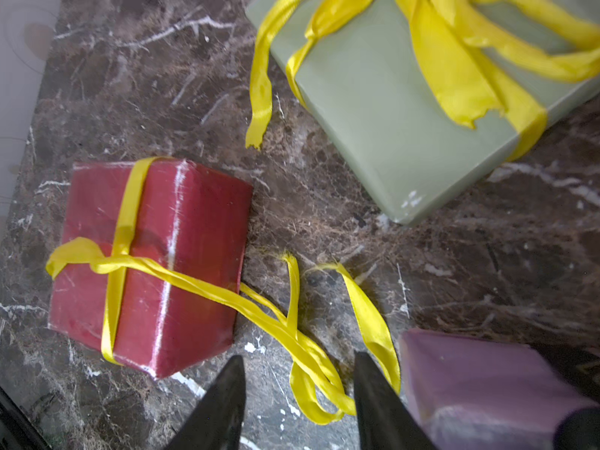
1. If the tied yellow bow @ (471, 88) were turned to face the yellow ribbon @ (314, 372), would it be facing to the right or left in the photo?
left
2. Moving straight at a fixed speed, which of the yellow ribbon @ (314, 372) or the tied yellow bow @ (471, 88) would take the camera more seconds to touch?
the yellow ribbon
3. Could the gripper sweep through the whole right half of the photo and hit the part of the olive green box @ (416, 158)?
yes
